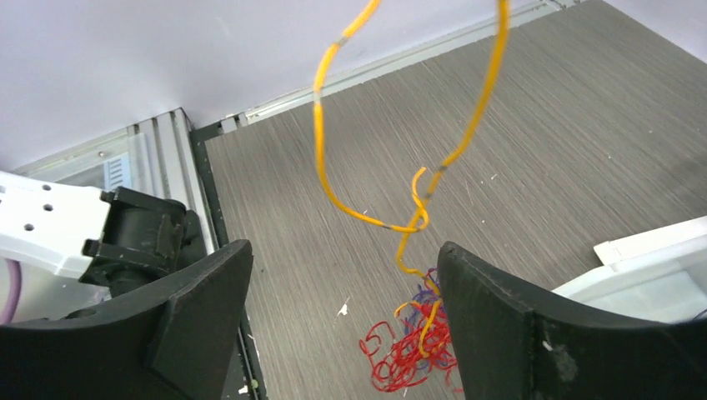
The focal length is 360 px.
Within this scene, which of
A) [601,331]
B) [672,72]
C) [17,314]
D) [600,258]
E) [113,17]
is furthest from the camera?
[672,72]

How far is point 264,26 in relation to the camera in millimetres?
535

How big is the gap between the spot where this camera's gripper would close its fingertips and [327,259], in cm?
27.1

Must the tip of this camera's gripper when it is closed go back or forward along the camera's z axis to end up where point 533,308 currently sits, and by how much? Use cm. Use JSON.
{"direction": "back", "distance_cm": 7.3}

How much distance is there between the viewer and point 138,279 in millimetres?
297

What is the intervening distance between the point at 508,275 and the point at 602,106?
1.677 ft

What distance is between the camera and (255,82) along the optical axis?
0.60 m

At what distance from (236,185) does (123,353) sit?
44.2cm

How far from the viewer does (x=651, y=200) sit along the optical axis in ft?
1.33

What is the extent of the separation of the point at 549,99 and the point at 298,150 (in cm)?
36.0

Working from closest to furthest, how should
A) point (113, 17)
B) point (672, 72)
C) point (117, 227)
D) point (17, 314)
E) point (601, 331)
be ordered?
point (601, 331), point (117, 227), point (17, 314), point (113, 17), point (672, 72)

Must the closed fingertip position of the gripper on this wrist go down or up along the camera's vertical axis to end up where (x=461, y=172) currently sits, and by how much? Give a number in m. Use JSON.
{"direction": "up", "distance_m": 0.059}

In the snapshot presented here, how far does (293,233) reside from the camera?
44.0 cm

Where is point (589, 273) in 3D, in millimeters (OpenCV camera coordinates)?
(203, 58, 301)

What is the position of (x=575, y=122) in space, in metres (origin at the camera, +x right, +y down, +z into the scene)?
(0.303, -0.110, 0.477)

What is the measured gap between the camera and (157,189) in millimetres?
498

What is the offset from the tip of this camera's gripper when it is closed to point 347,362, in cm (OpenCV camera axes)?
(0.1, 13.8, 20.5)

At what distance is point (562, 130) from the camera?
18.60 inches

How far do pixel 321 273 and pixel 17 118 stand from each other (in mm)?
489

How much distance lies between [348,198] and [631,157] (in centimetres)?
35.2

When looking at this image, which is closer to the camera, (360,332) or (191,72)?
(360,332)

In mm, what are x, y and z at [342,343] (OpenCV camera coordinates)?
(-7, 141, 365)

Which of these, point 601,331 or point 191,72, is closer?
point 601,331

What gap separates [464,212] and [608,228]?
15.4 centimetres

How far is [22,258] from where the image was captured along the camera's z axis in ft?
0.88

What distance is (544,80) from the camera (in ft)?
1.72

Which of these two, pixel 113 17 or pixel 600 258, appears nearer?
pixel 600 258
